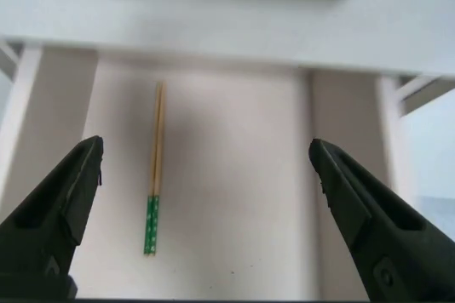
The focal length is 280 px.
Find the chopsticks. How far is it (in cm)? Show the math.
Position in the image: (157, 166)
Edge pixels: (149, 255), (162, 82)
Size in the image = √((162 − 149)² + (255 − 82)²) = 173 px
True size ≈ 23.9 cm
Distance from the camera = focal length × true size / size in the image = 280 × 23.9 / 173 = 38.7 cm
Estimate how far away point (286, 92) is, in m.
0.409
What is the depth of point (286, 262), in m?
0.337
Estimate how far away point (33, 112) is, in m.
0.258
